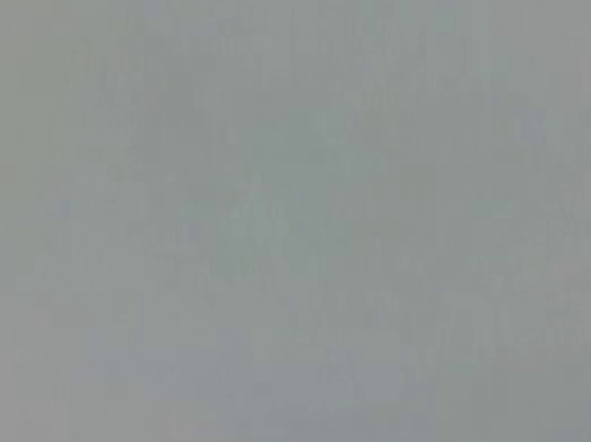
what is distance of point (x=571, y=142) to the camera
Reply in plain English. Maybe 448 mm.
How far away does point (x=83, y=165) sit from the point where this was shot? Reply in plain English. 445 mm, roughly.
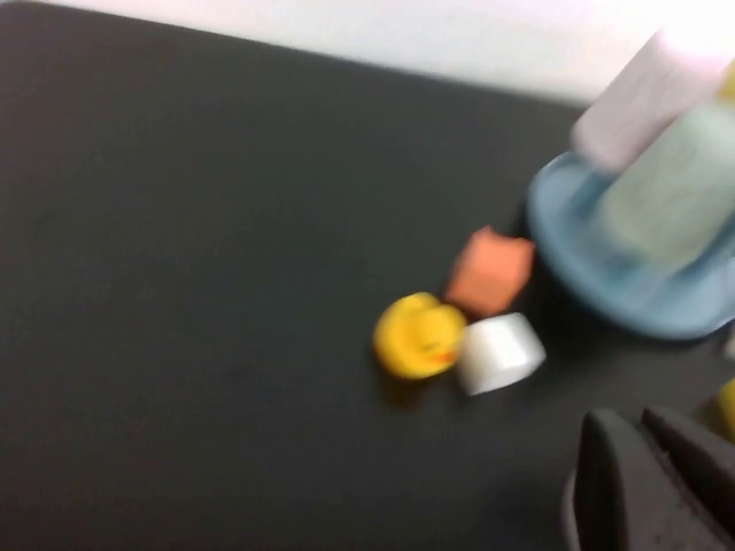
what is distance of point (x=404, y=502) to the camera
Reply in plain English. Maybe 352 mm.
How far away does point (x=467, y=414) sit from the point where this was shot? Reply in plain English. 401 mm, roughly.
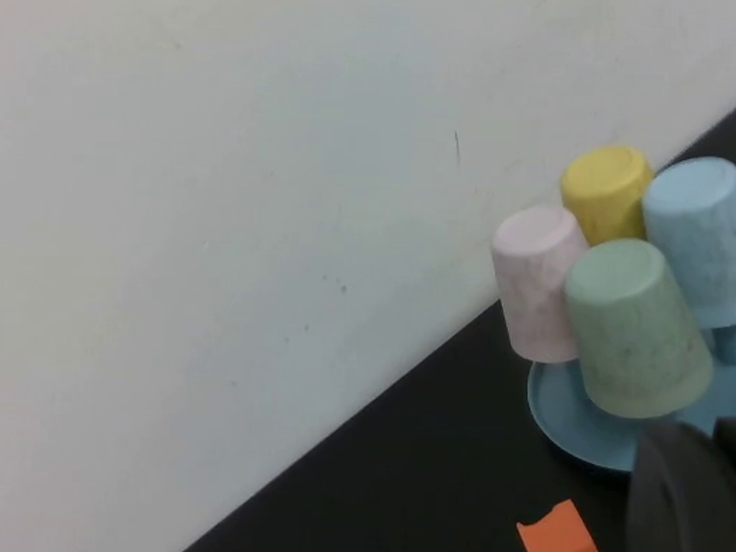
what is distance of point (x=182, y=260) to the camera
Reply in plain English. Maybe 597 mm.
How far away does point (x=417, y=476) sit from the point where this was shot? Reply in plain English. 617 mm, roughly.
